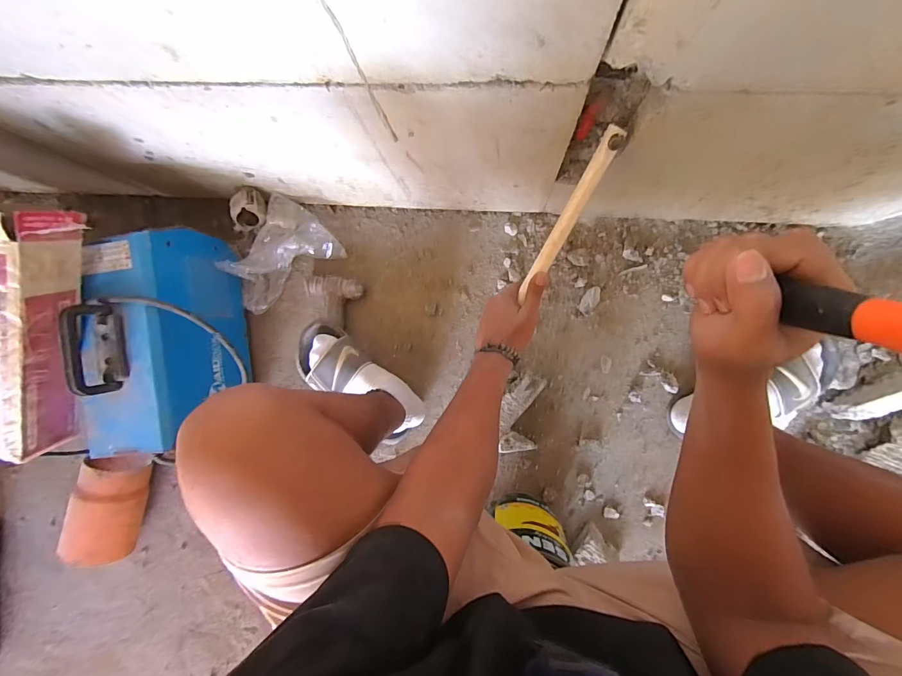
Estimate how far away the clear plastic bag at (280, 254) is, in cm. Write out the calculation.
Edge pixels: (243, 305), (338, 240)
Real size ≈ 21.2 cm
Size in the image = sqrt((338 - 243)^2 + (305 - 240)^2) = 115 px
Focal length ≈ 400 px
Distance = focal length * real size / size in the image = 400 * 21.2 / 115 = 73.7 cm
